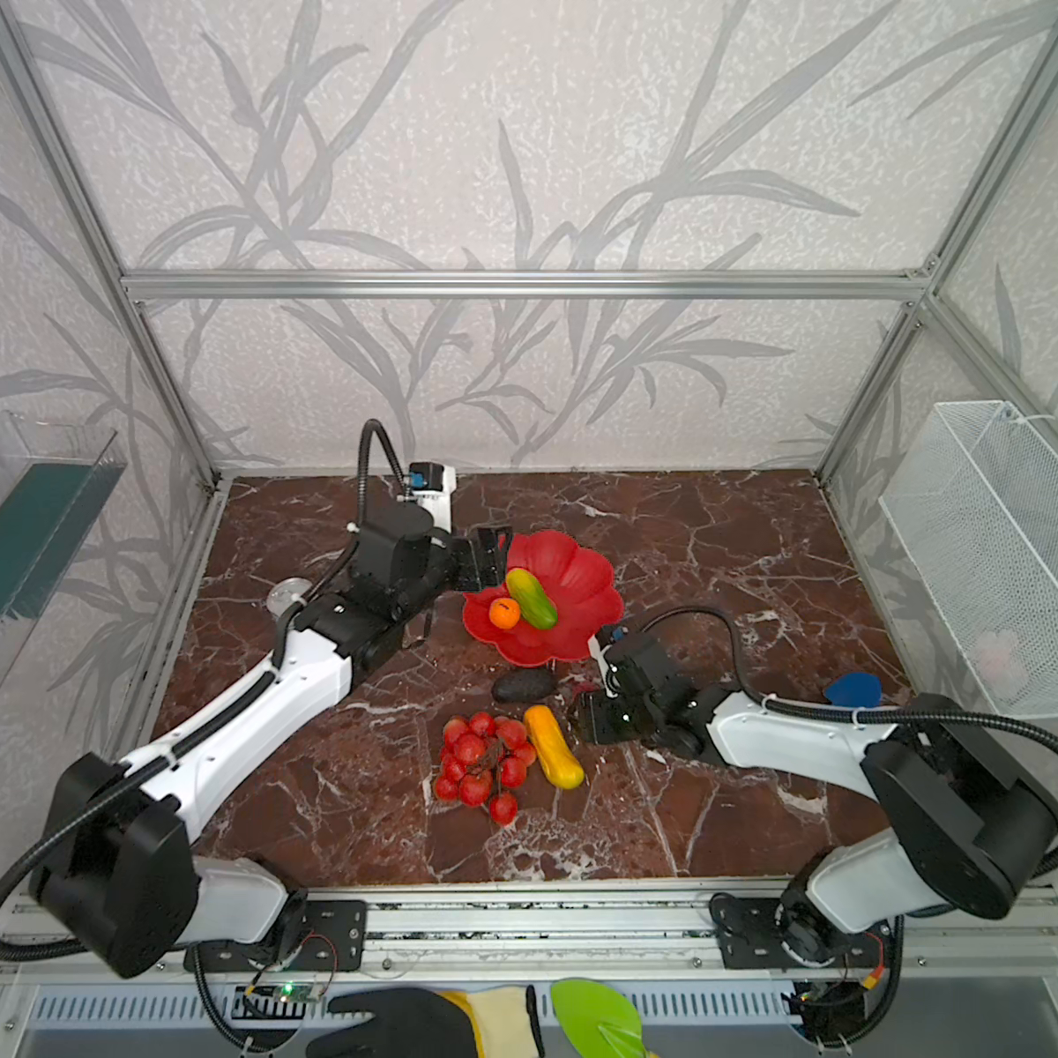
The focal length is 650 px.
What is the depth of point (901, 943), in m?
0.742
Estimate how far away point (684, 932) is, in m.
0.773
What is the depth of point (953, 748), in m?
0.481
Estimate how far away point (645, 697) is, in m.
0.713
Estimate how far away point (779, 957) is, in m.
0.739
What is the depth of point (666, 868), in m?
0.807
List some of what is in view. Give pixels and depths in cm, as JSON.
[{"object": "yellow fake squash", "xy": [563, 767], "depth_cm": 84.5}]
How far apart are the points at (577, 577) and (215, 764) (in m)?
0.714
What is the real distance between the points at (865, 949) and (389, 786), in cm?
59.6
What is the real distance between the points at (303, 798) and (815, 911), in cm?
61.1
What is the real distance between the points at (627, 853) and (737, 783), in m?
0.183
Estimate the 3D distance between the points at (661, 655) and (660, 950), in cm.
34.7
